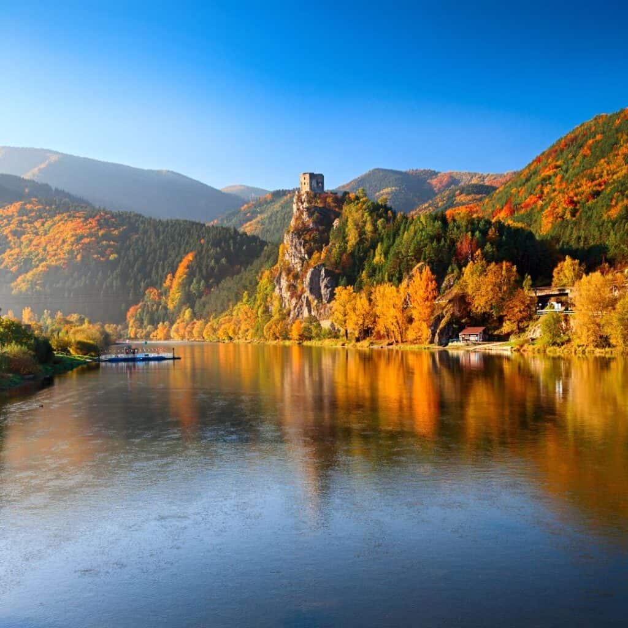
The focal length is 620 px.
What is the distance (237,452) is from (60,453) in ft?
28.7

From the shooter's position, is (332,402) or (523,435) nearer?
(523,435)

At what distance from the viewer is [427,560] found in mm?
16641

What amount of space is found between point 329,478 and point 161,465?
25.5 ft

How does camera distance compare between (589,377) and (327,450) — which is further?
(589,377)

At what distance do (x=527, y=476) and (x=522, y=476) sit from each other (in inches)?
7.6

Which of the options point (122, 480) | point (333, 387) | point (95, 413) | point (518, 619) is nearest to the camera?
point (518, 619)

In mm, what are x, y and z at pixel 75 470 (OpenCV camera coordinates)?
(-10365, 6816, 26891)

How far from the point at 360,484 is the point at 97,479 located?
10.7 m

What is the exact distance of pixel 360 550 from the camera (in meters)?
17.3

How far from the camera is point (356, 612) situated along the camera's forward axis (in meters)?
13.8

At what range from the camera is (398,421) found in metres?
38.0

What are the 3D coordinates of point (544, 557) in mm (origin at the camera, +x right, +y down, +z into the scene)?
(6205, 6569, 16656)

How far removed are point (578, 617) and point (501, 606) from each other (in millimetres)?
1617

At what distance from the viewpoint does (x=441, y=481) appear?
24125 millimetres

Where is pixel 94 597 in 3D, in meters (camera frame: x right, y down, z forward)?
(-5.27, 6.80, 14.81)

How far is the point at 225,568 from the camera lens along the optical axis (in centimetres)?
1627

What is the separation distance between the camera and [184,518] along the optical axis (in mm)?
20156

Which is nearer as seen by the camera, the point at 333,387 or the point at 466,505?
the point at 466,505

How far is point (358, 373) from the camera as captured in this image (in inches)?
2874

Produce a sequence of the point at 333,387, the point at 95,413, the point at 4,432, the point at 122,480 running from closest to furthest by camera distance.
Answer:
the point at 122,480 → the point at 4,432 → the point at 95,413 → the point at 333,387

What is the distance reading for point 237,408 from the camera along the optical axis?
45.1m

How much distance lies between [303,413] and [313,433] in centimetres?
775
